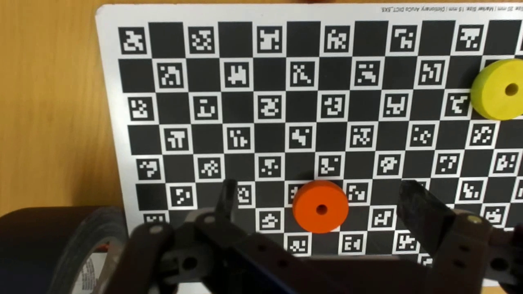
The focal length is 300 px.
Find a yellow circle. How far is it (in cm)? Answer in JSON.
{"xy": [501, 90], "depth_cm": 17.7}
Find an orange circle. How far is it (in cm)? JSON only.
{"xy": [320, 207], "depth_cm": 20.2}
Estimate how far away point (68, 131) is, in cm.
19.6
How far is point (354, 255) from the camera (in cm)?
21.8
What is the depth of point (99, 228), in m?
0.172
